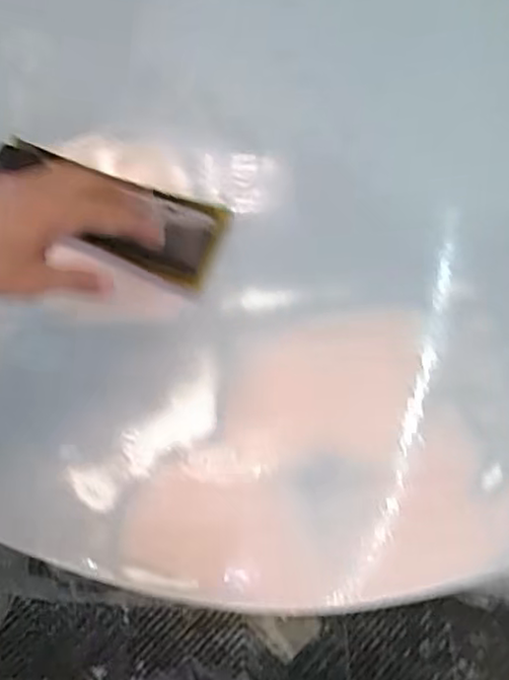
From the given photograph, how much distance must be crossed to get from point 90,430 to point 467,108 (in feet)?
1.625

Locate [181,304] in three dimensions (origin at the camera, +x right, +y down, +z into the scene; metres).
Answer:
(-0.070, -0.034, 0.618)

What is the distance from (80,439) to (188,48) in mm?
411

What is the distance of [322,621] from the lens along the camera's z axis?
1.314 metres

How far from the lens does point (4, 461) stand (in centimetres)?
60.4

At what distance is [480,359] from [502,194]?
17.1 cm

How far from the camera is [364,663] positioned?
1.302 metres

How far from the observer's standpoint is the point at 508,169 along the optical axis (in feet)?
2.282

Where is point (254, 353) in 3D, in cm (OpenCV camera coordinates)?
(-0.2, 1.2, 62.2)

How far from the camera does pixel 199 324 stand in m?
0.620

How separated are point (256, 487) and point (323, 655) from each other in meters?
0.830

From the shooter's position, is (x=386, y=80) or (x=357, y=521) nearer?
(x=357, y=521)

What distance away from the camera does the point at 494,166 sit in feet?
2.262

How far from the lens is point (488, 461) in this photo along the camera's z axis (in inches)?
25.96

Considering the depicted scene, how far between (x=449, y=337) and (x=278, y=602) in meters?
0.299

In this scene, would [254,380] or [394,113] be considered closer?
[254,380]

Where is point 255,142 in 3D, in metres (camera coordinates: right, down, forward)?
(0.000, -0.208, 0.689)

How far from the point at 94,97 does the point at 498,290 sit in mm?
461

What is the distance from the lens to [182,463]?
612 mm

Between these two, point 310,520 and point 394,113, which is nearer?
point 310,520

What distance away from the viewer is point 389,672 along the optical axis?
1305 mm
